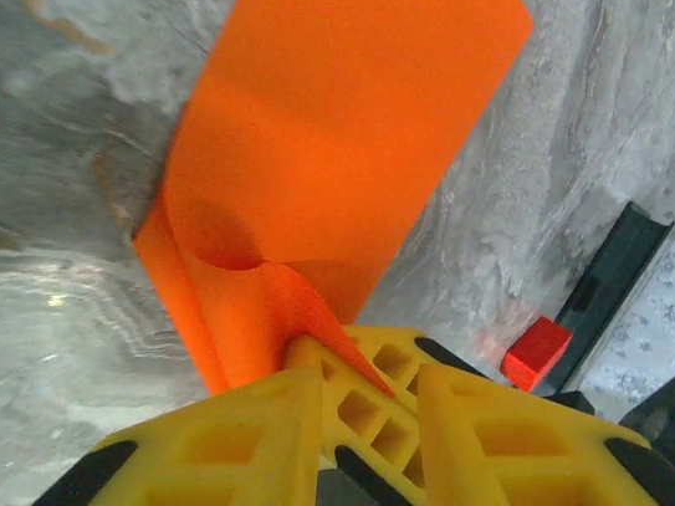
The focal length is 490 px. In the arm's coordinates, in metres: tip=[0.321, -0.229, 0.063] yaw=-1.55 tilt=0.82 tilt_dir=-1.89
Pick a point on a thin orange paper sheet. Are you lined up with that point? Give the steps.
Thin orange paper sheet: pixel (374, 32)
Where the gripper would land if lowered straight down: (229, 266)
Gap right in the image ≈ 0.050 m
Gap up in the image ≈ 0.044 m
Image right, in the arm's axes = (cos(yaw), sin(yaw)) = (cos(-1.55), sin(-1.55)) = (0.021, -1.000)
Image up, in the arm's axes = (-sin(yaw), cos(yaw)) = (1.000, 0.021)
Move = gap right · image right + gap up · image up = 0.050 · (0.021, -1.000) + 0.044 · (1.000, 0.021) = (0.045, -0.049) m
Goal = tip + move = (0.321, -0.229) + (0.045, -0.049) = (0.366, -0.278) m
Distance to move = √(0.045² + (-0.049)²) = 0.067 m
Lined up (within 0.02 m)? 0.067 ≥ 0.02, so no
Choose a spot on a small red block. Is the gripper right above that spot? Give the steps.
Small red block: pixel (541, 347)
Where the gripper would land if lowered straight down: (229, 266)
Gap right in the image ≈ 0.239 m
Gap up in the image ≈ -0.267 m
Image right, in the arm's axes = (cos(yaw), sin(yaw)) = (cos(-1.55), sin(-1.55)) = (0.021, -1.000)
Image up, in the arm's axes = (-sin(yaw), cos(yaw)) = (1.000, 0.021)
Move = gap right · image right + gap up · image up = 0.239 · (0.021, -1.000) + (-0.267) · (1.000, 0.021) = (-0.262, -0.245) m
Goal = tip + move = (0.321, -0.229) + (-0.262, -0.245) = (0.059, -0.474) m
Distance to move = √((-0.262)² + (-0.245)²) = 0.359 m
Lined up (within 0.02 m)? 0.359 ≥ 0.02, so no
